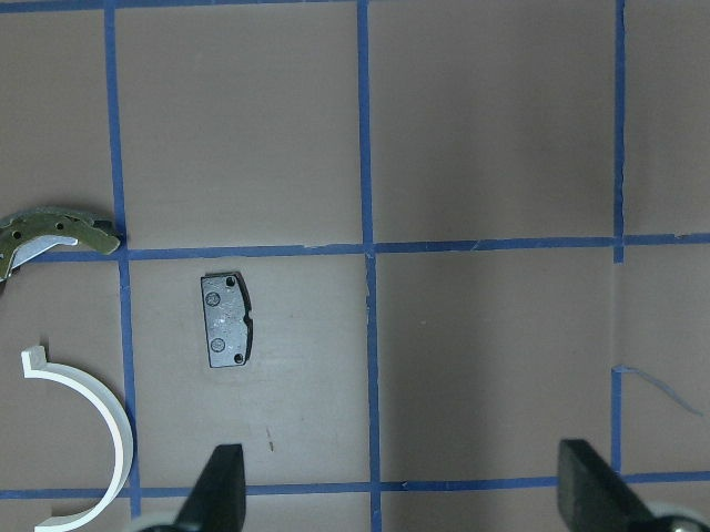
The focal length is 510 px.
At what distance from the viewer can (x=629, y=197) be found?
497 millimetres

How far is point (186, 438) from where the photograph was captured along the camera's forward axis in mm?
513

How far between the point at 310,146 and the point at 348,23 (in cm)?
12.1

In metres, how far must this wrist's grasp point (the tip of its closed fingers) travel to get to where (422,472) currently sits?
0.388

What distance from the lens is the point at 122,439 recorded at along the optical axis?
49.0 centimetres

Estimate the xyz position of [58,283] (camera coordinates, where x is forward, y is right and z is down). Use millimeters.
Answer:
(502, -293, 15)

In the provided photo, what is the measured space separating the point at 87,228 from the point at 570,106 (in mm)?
468

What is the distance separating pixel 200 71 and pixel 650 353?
1.693 ft

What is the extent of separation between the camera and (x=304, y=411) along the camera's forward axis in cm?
51.1

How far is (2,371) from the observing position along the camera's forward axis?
50.8 cm

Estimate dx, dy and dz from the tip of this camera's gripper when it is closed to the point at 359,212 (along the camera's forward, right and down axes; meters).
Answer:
(0.338, -0.011, -0.112)

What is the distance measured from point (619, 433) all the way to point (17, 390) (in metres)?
0.601

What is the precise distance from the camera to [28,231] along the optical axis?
47.9 centimetres

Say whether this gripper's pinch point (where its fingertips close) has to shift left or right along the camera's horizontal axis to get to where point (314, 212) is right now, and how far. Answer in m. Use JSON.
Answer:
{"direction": "left", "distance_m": 0.055}

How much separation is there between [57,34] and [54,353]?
307 millimetres

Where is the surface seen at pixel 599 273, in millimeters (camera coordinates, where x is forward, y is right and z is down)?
(502, 236, 5)

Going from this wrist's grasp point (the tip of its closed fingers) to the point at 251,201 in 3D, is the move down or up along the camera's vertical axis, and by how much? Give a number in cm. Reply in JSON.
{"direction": "up", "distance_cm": 12.2}

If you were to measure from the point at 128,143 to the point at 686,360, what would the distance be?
58.5cm

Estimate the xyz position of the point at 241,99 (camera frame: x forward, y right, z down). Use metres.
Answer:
(0.490, -0.111, -0.161)

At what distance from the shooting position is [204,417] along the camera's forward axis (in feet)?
1.677

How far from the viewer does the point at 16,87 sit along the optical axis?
48.9 centimetres

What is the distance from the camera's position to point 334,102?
491mm
